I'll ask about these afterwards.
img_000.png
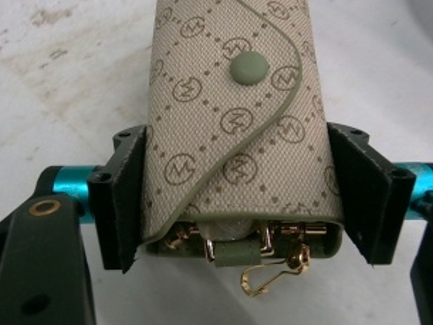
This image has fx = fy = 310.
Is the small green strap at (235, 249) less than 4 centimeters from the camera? no
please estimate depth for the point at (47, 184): The point at (47, 184) is at a depth of 7.8 centimeters.
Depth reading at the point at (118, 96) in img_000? The point at (118, 96) in img_000 has a depth from the camera of 14.2 centimeters.
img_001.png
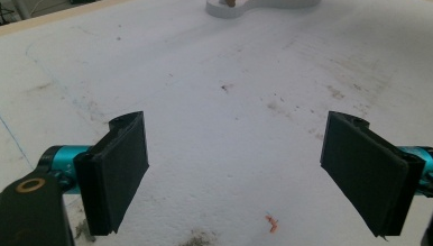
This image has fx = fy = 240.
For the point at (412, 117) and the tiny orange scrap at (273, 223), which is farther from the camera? When the point at (412, 117) and the tiny orange scrap at (273, 223) are compared by camera distance, the farther is the point at (412, 117).
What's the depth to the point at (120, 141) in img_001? Measured from the camera, the point at (120, 141) in img_001 is 8.0 centimeters away.
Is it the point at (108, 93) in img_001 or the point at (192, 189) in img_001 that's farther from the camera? Comparing the point at (192, 189) in img_001 and the point at (108, 93) in img_001, the more distant object is the point at (108, 93) in img_001.
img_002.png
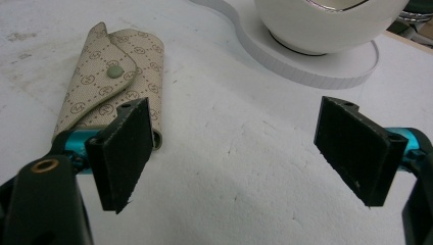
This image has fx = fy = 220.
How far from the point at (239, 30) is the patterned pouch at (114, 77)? A string stretched from the patterned pouch at (114, 77) to the point at (239, 30) would measure 15.6 centimeters.
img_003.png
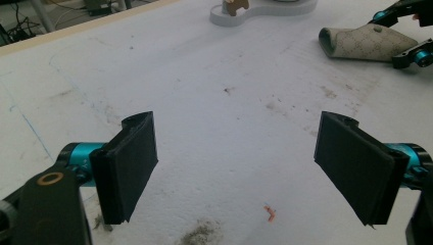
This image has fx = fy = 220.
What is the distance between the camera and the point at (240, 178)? The camera sees the point at (240, 178) at a depth of 17.5 centimeters.
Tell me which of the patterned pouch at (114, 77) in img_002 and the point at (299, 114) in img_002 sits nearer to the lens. Comparing the patterned pouch at (114, 77) in img_002 and the point at (299, 114) in img_002, the smaller distance from the camera belongs to the patterned pouch at (114, 77) in img_002.
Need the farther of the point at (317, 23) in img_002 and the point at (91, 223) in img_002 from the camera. As for the point at (317, 23) in img_002 and the point at (91, 223) in img_002, the farther away is the point at (317, 23) in img_002.
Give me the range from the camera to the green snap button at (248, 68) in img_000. The image puts the green snap button at (248, 68) in img_000 at a depth of 8.9 centimeters.
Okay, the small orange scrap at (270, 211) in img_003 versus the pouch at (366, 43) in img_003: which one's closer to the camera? Comparing the small orange scrap at (270, 211) in img_003 with the pouch at (366, 43) in img_003, the nearer to the camera is the small orange scrap.
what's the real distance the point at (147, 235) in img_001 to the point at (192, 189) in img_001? distance from the point at (147, 235) in img_001 to the point at (192, 189) in img_001 is roughly 4.0 centimeters
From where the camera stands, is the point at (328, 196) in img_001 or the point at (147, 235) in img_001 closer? In the depth comparison of the point at (328, 196) in img_001 and the point at (147, 235) in img_001, the closer one is the point at (147, 235) in img_001.
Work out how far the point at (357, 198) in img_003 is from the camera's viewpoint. The camera is separated from the point at (357, 198) in img_003 by 8.0 centimeters.
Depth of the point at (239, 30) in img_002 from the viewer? The depth at the point at (239, 30) in img_002 is 24.5 centimeters.
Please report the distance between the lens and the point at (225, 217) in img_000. The camera is separated from the point at (225, 217) in img_000 by 7.8 centimeters.
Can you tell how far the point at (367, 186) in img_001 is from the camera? The camera is separated from the point at (367, 186) in img_001 by 8.1 centimeters.
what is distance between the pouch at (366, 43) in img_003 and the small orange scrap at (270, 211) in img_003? The small orange scrap at (270, 211) in img_003 lies at a distance from the pouch at (366, 43) in img_003 of about 25.9 centimeters.
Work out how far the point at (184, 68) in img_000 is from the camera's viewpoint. From the lens, the point at (184, 68) in img_000 is about 9.5 centimeters away.
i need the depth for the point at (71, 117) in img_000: The point at (71, 117) in img_000 lies at roughly 13.5 centimeters from the camera.
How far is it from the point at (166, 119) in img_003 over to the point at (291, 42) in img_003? The vector from the point at (166, 119) in img_003 to the point at (291, 42) in img_003 has a length of 23.0 centimeters.
